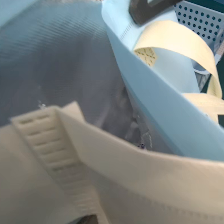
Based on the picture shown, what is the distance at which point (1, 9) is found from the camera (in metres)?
0.08

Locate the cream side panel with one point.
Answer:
(151, 190)

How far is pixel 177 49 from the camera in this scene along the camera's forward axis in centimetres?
13.5

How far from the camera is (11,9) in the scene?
85 mm

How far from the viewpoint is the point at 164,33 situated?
0.15m
